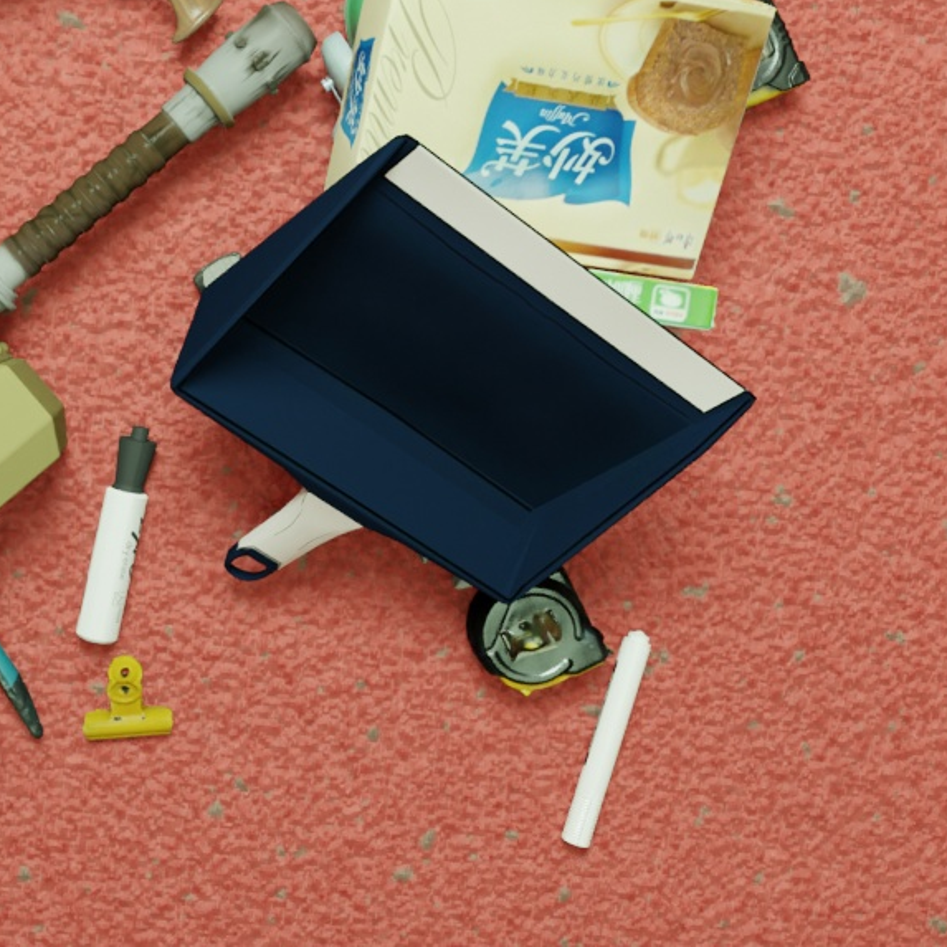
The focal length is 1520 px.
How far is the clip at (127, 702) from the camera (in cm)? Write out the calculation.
Edges: (83, 721), (173, 721)
Actual size ≈ 5.3 cm
Apparent size = 173 - 83 = 90 px
Depth = focal length * actual size / apparent size = 1520 * 5.3 / 90 = 89.5 cm
